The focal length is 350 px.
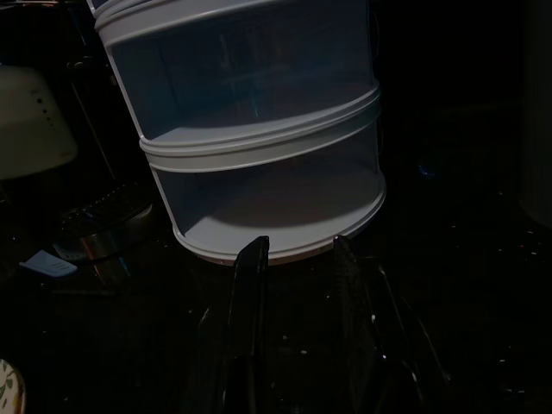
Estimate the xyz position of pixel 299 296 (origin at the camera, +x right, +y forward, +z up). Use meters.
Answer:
(0.018, 0.259, -0.066)

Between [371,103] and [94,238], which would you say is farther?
[94,238]

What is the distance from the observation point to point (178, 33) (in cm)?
23.3

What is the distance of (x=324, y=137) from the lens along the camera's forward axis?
0.254 m

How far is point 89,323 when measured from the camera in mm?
285

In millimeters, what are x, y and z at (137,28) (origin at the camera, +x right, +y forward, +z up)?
(-88, 218, 115)

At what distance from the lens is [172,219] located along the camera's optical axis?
337mm

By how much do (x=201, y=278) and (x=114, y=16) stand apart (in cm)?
21.1

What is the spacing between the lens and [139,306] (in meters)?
0.292

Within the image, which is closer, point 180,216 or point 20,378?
point 20,378

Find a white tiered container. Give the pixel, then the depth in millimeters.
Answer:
[258,147], 252 millimeters

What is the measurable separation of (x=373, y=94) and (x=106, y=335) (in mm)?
287

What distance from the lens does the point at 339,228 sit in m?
0.295

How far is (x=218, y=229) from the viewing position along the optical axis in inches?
13.34

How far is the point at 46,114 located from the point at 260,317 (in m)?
0.361

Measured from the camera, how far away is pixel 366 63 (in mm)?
297

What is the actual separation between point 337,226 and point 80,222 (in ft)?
0.937

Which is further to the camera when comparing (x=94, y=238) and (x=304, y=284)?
(x=94, y=238)
